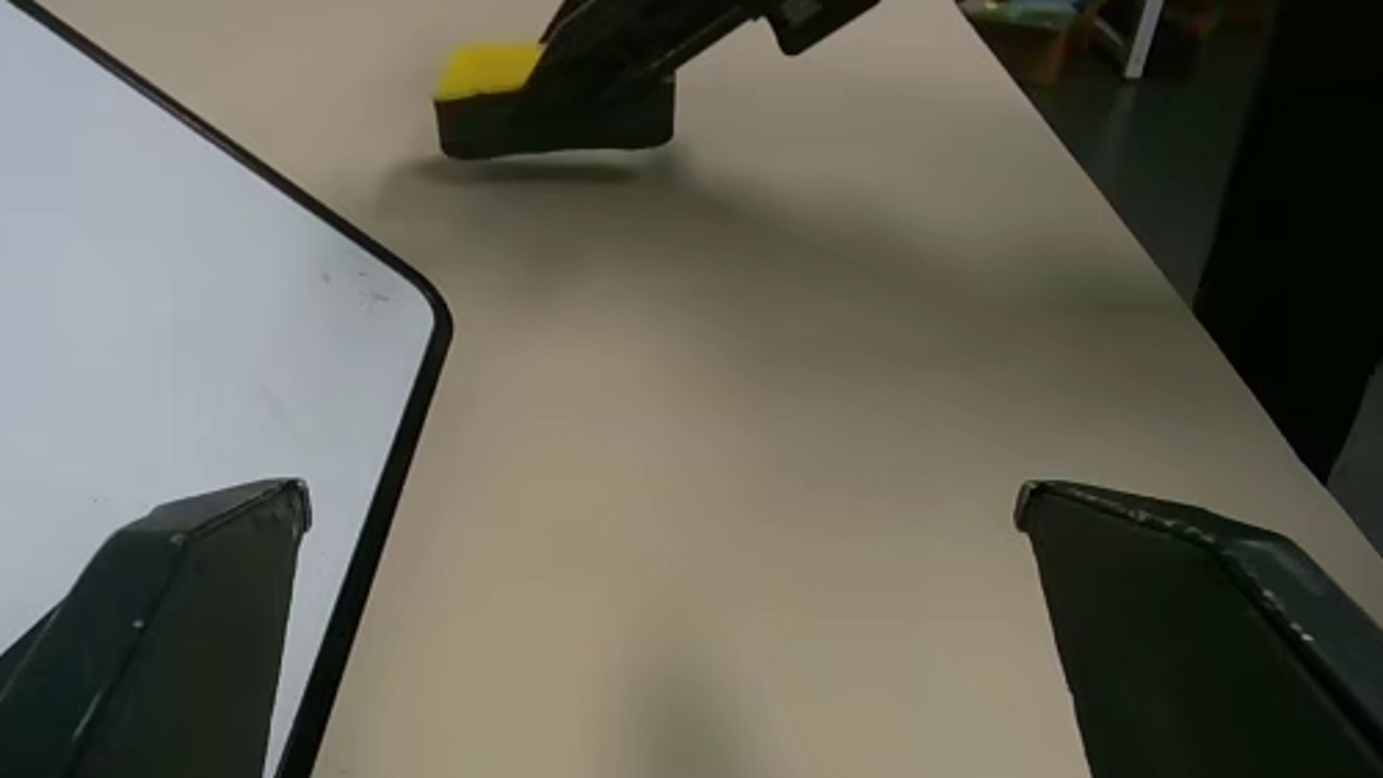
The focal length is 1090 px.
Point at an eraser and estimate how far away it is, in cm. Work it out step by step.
Pixel: (495, 67)
Edges: (440, 74), (534, 66)
Size in the image = √((534 − 440)² + (74 − 66)²) = 94 px
Actual size ≈ 2.8 cm
Distance from the camera = focal length × actual size ÷ size in the image = 1090 × 2.8 ÷ 94 = 32.5 cm
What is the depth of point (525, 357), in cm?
24.5
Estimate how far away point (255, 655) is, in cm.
8.9
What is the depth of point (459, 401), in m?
0.230
